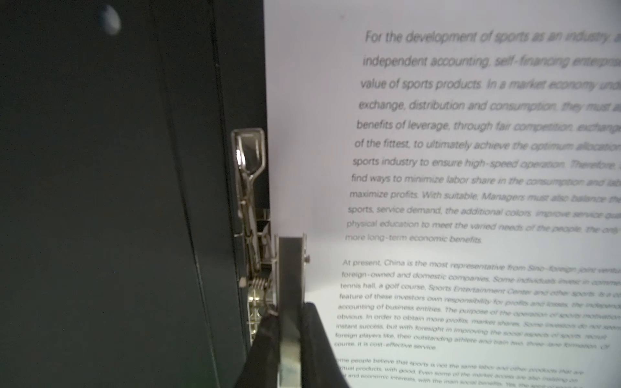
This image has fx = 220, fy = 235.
**Tell me the distance from the camera to pixel [352, 311].**
The camera is 11.1 centimeters from pixel [352, 311].

**Tell me the distance from the camera to pixel [136, 349].**
It's 13.4 centimeters away.

**Where along the depth axis is pixel [456, 34], counting from the camera?**
6.9 centimeters.

